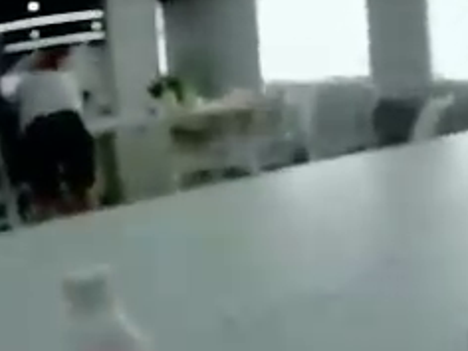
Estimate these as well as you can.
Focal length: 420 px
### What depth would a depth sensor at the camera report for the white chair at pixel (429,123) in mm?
roughly 1507 mm

